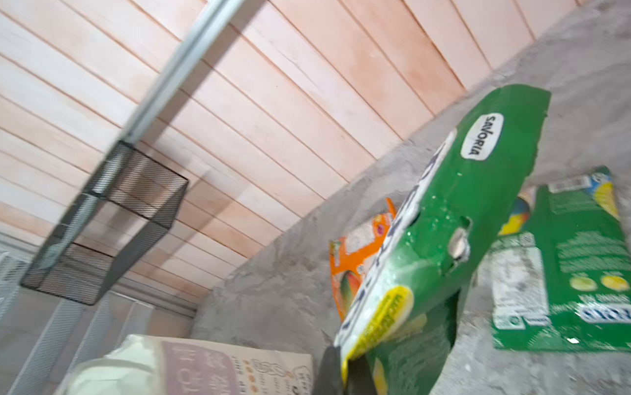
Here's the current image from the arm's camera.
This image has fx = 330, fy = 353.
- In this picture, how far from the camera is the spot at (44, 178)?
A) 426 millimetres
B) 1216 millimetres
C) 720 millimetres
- C
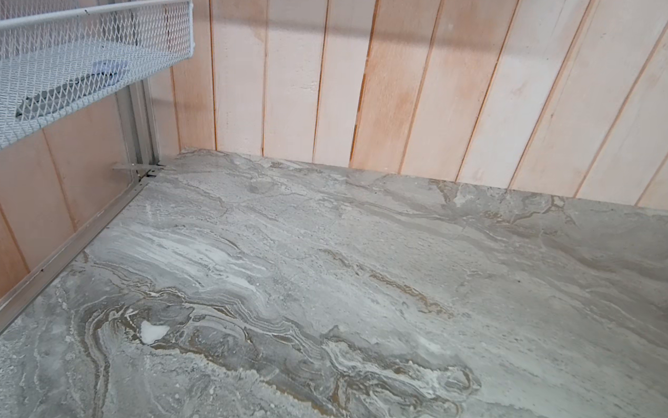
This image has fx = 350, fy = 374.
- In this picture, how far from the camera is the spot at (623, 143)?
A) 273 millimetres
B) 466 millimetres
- B
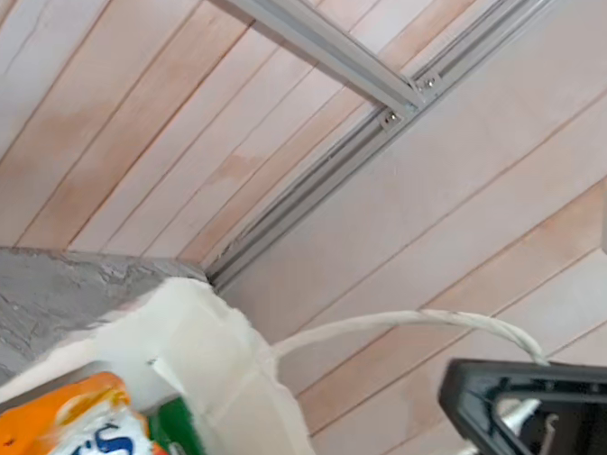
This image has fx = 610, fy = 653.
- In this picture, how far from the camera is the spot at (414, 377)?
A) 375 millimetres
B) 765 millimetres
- B
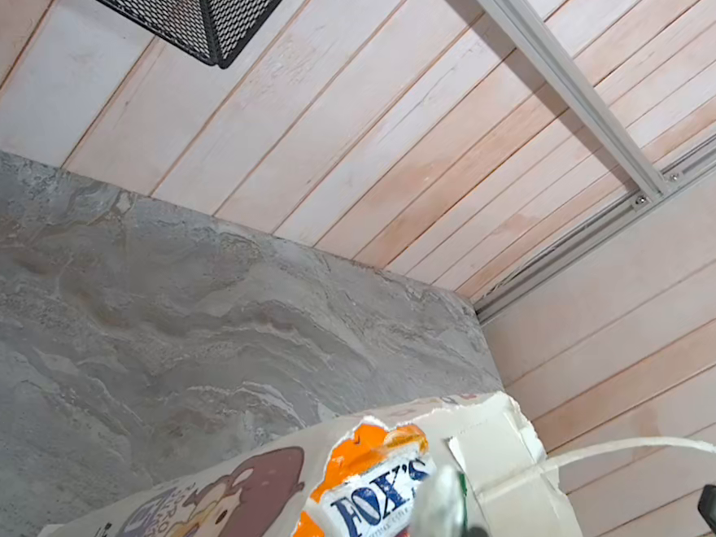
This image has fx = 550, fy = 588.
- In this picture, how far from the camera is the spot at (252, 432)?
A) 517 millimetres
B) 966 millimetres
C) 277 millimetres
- A
